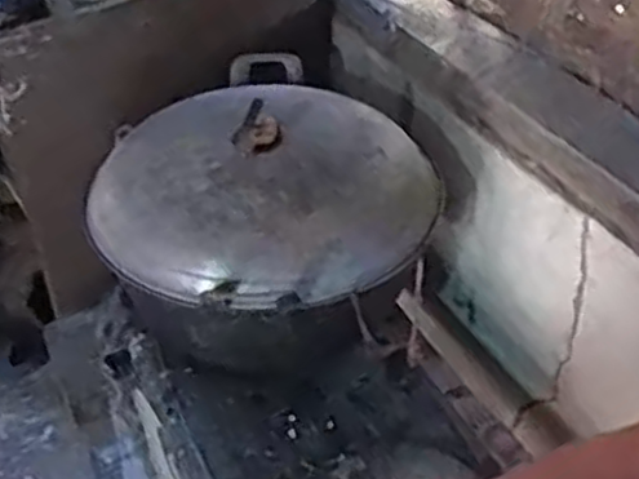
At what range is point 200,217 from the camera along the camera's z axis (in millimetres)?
1096

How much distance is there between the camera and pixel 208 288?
1.035 meters

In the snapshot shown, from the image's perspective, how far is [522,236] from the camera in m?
1.297

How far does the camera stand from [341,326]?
3.933ft

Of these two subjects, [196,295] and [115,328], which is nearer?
[196,295]

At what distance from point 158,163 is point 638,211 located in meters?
0.598

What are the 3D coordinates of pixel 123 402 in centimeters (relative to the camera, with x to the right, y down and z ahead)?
(-27.9, 23.1, 129.4)

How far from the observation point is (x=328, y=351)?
1203 millimetres

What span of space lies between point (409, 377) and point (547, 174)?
1.055 ft

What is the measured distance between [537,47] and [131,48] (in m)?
0.581

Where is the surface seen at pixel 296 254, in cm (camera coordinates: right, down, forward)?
(-2.7, 1.8, 104.9)

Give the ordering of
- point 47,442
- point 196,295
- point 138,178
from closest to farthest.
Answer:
point 196,295 → point 138,178 → point 47,442

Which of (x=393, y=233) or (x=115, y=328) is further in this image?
(x=115, y=328)

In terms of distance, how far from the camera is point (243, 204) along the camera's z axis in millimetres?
1085

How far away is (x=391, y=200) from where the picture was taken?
3.677 ft

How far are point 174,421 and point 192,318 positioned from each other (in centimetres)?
20.9

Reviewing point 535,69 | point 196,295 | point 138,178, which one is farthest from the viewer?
point 535,69

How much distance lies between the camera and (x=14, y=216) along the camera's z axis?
229.4 cm

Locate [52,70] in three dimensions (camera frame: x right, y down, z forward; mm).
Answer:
(-381, -241, 1275)

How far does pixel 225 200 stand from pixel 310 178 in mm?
106

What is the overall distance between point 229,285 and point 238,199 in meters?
0.119

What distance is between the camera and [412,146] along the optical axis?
1.229 metres

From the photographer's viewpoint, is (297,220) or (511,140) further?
(511,140)
